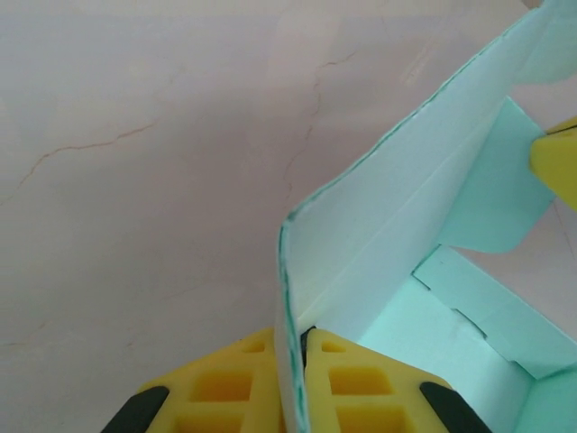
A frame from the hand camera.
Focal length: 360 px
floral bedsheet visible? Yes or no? No.
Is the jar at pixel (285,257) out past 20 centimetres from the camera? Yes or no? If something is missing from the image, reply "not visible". not visible
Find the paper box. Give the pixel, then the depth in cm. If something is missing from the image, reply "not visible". (379,253), 13 centimetres
